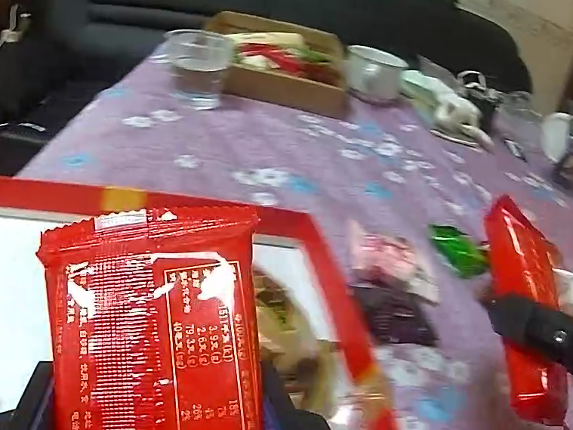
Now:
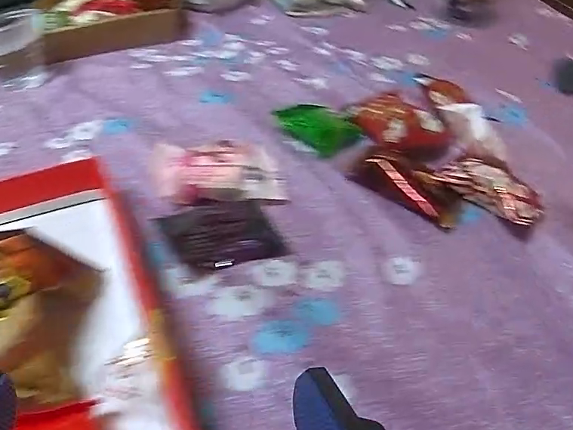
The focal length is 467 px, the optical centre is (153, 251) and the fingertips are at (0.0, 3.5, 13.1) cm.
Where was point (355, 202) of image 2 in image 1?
[481, 322]
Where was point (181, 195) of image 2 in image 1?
[366, 272]
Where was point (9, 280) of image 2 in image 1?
[277, 302]
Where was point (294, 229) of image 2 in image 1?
[440, 328]
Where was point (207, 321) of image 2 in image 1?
[387, 382]
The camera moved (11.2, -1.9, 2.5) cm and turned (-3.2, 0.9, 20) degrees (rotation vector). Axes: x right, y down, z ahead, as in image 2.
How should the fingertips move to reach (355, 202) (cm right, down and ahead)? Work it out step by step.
Same point in image 1: (481, 322)
Lens distortion: too large to triangulate
Depth ≈ 24.1 cm
Right of the camera ≈ 11.2 cm
Down from the camera ≈ -2.7 cm
Offset = (right, down, depth) - fingertips = (11.2, -2.7, 24.1) - (0.0, 3.5, 13.1) = (11.2, -6.2, 11.0) cm
Between the fingers? no
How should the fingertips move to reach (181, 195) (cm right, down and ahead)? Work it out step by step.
Same point in image 1: (366, 272)
Lens distortion: too large to triangulate
Depth ≈ 25.6 cm
Right of the camera = (x - centre x) · depth / focal length = (181 - 153) · 25.6 / 467 = 1.5 cm
Down from the camera = (y - centre y) · depth / focal length = (195 - 251) · 25.6 / 467 = -3.1 cm
Offset = (right, down, depth) - fingertips = (1.5, -3.1, 25.6) - (0.0, 3.5, 13.1) = (1.5, -6.6, 12.5) cm
Between the fingers? no
